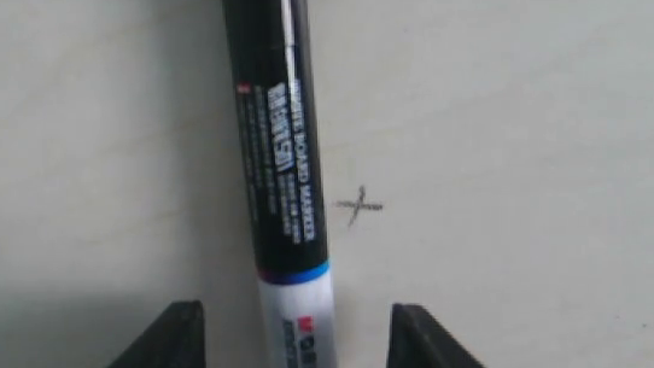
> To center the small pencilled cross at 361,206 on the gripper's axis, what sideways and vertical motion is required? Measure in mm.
It's 12 mm right and 25 mm up in the gripper's frame.
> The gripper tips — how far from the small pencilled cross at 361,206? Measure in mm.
31 mm in a straight line.
